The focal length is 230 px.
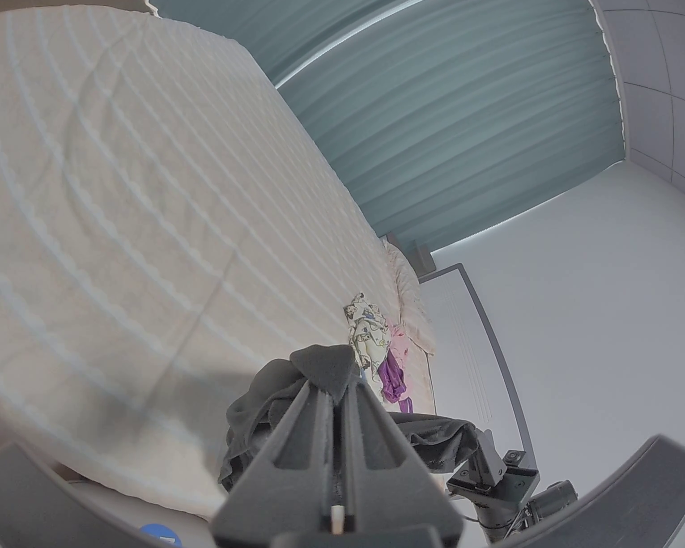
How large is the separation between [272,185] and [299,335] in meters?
0.422

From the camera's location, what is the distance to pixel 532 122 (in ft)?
3.910

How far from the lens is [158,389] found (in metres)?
0.211

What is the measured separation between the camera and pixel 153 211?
28.4 centimetres

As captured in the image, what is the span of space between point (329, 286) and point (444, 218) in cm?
150.0

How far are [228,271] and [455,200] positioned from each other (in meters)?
1.799

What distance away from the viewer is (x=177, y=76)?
38.5cm

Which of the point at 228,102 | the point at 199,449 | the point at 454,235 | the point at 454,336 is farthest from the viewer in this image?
the point at 454,235

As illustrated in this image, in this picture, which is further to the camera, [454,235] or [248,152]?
[454,235]

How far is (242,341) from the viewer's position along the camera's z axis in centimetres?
35.9

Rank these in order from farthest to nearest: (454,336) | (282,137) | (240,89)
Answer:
1. (454,336)
2. (282,137)
3. (240,89)

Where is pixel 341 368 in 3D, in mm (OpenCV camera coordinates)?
(0, 40, 94)

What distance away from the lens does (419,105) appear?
1250mm

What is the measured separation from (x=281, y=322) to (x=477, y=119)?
1.752 metres

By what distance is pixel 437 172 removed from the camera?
1546mm

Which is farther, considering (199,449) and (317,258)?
(317,258)

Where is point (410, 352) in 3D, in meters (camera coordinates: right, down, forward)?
(0.362, 0.418, 1.178)

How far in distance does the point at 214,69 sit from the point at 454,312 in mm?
1761

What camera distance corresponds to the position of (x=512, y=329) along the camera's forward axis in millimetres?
1163

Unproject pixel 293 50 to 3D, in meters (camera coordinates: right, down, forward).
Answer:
(-0.298, -1.394, 1.053)

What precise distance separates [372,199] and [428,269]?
72.3 centimetres

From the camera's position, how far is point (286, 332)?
0.463 m

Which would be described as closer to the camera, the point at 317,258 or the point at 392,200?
the point at 317,258
